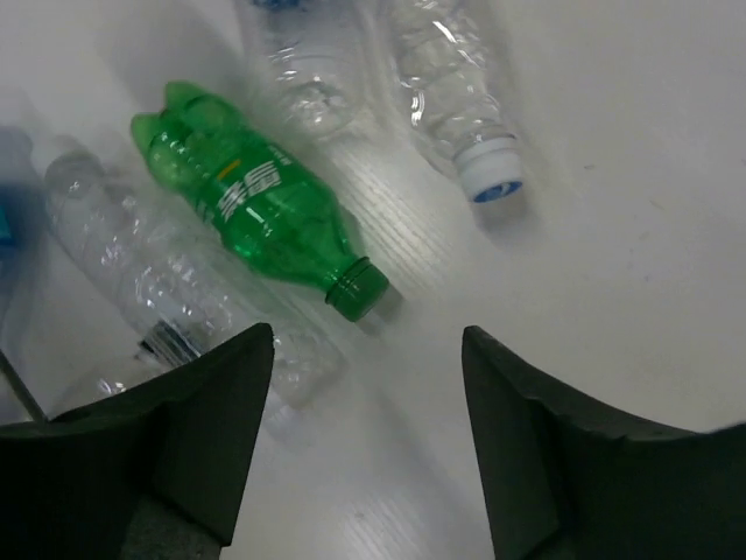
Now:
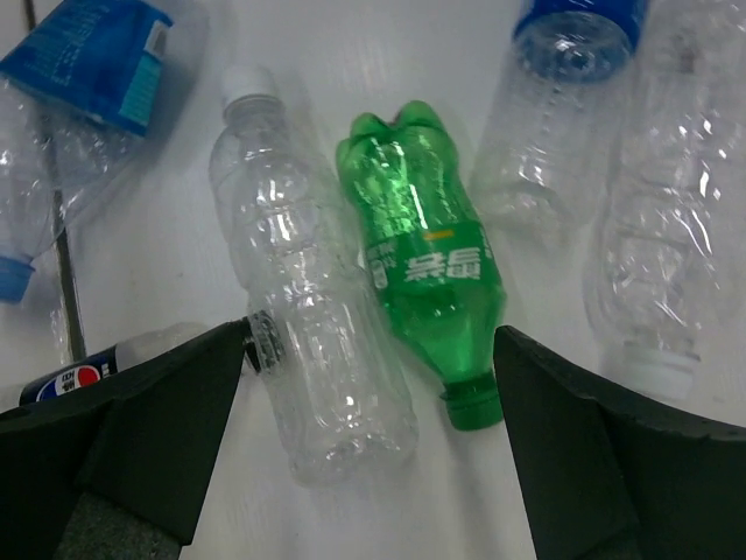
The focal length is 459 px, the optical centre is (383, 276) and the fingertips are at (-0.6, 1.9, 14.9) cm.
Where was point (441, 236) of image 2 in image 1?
[231, 168]
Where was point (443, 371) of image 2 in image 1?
[317, 282]
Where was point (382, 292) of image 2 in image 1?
[224, 243]
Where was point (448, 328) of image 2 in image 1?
[292, 241]
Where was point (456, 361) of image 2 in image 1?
[317, 265]
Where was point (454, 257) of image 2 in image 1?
[249, 178]
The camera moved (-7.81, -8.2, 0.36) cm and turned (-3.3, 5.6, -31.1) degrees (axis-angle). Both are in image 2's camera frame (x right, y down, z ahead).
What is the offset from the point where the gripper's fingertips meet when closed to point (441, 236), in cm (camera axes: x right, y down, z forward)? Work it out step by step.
In image 1: (231, 168)
Lens distortion: small
Without the rotation = (231, 168) rotated by (3.3, -5.6, 31.1) degrees = (268, 58)
Disparity in y = 58 - 236 = -178 px
Pixels from centre = 58 - 276 = -218 px
Depth = (focal length × move down - pixels from centre × move ahead) / disparity = (459 × (-8.2) - (-218) × 0.36) / (-178) = (-3763.8 - (-78.48)) / (-178) = -3685.32 / (-178) = 20.7 cm
Right of the camera = (x - centre x) × depth / focal length = (441 - 383) × 20.7 / 459 = 2.6 cm
Down from the camera = (y - centre y) × depth / focal length = (236 - 276) × 20.7 / 459 = -1.8 cm
Offset = (right, down, depth) - fingertips = (2.6, -1.8, 20.7) - (-0.6, 1.9, 14.9) = (3.2, -3.7, 5.8) cm
Between the fingers? no
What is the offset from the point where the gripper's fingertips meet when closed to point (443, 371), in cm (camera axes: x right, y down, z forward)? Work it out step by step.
In image 1: (317, 282)
Lens distortion: small
Without the rotation = (317, 282) rotated by (3.3, -5.6, 31.1) degrees = (286, 209)
Disparity in y = 209 - 371 = -162 px
Pixels from centre = 209 - 276 = -67 px
Depth = (focal length × move down - pixels from centre × move ahead) / disparity = (459 × (-8.2) - (-67) × 0.36) / (-162) = (-3763.8 - (-24.12)) / (-162) = -3739.68 / (-162) = 23.1 cm
Right of the camera = (x - centre x) × depth / focal length = (443 - 383) × 23.1 / 459 = 3.0 cm
Down from the camera = (y - centre y) × depth / focal length = (371 - 276) × 23.1 / 459 = 4.8 cm
Offset = (right, down, depth) - fingertips = (3.0, 4.8, 23.1) - (-0.6, 1.9, 14.9) = (3.6, 2.9, 8.2) cm
Between the fingers? no
